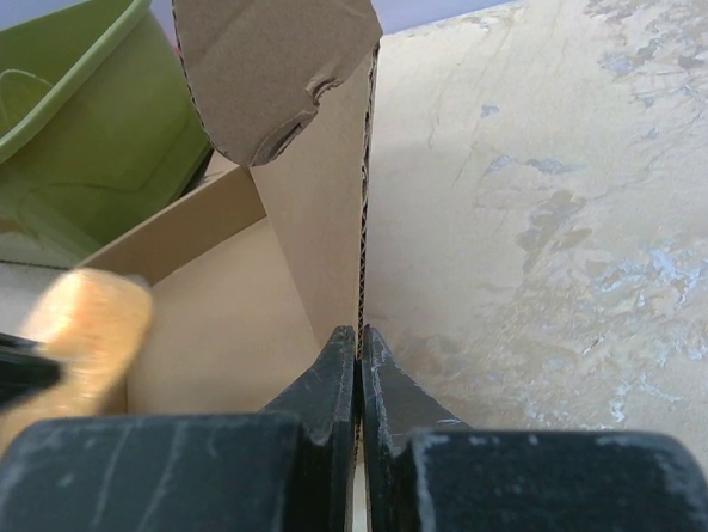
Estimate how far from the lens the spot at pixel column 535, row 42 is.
45.2 centimeters

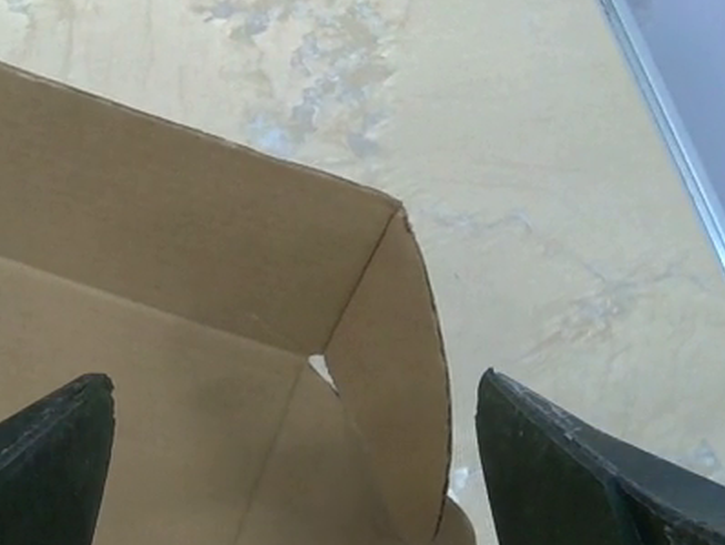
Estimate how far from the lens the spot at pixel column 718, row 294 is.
42.9 centimeters

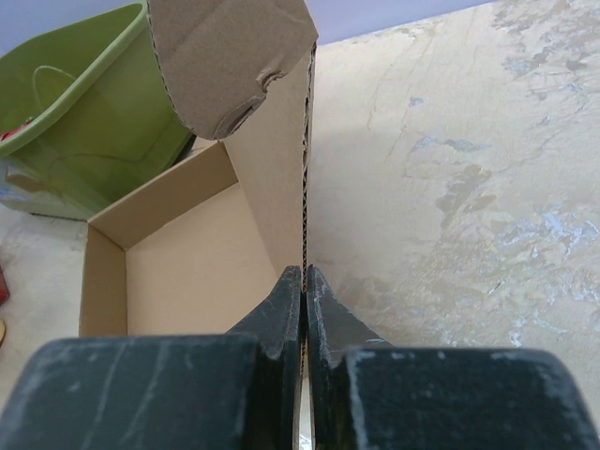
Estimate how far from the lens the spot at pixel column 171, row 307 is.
37.9 centimeters

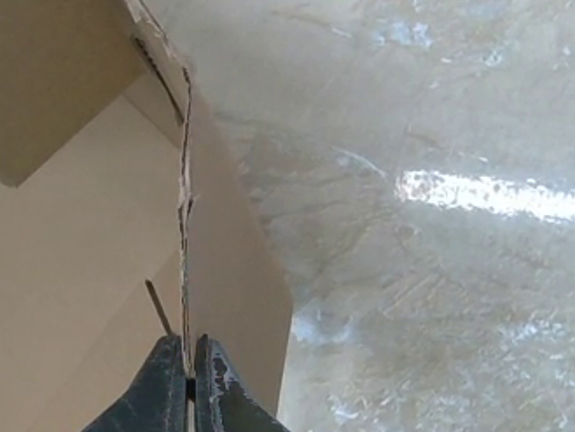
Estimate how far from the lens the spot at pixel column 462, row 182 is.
32.9 centimeters

